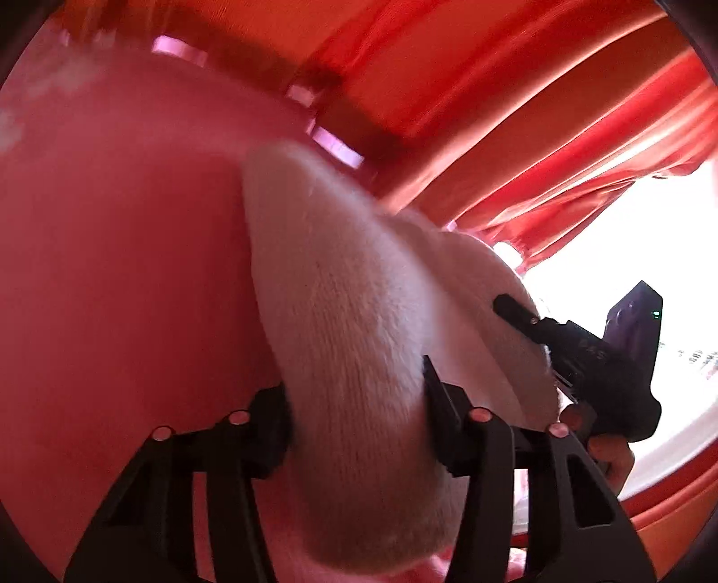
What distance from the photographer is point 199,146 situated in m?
0.207

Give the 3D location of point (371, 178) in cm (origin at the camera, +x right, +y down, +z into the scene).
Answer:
(1.8, -18.1, 41.0)

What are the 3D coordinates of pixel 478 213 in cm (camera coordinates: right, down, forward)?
(27.7, -18.8, 59.2)

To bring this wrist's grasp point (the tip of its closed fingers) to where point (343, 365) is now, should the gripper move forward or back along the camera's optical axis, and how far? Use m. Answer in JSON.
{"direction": "back", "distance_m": 0.030}

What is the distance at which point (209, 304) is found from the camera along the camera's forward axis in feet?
0.520

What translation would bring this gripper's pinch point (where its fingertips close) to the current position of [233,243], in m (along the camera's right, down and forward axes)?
(-0.096, -0.073, 0.063)

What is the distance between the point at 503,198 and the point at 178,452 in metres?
0.677

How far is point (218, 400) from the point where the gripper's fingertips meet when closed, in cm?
8.3

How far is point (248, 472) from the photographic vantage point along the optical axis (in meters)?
0.063

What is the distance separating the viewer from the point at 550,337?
0.547ft

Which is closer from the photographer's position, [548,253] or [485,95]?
[485,95]

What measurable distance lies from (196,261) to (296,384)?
0.122 meters

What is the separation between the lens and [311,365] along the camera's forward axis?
0.102 metres

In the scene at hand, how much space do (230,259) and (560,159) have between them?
66.1cm

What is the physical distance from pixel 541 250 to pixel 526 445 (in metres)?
0.844

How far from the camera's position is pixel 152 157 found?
163 millimetres

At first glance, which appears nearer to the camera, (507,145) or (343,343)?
(343,343)

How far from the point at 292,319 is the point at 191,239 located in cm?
11.6

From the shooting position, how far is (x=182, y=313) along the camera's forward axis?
0.466ft

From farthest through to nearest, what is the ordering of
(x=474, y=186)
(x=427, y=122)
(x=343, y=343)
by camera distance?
(x=474, y=186) > (x=427, y=122) > (x=343, y=343)

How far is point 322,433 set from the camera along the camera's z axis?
87 mm

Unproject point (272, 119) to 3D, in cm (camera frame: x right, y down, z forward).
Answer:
(-12.2, -24.4, 32.1)

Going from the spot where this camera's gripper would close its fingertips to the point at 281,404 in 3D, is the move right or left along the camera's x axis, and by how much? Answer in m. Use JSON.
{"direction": "left", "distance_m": 0.027}

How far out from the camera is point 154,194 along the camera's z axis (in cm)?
15.5

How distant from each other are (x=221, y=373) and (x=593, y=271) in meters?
1.171

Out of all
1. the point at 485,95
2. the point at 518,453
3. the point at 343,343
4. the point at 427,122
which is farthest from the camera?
the point at 427,122

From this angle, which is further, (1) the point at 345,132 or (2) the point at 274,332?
(1) the point at 345,132
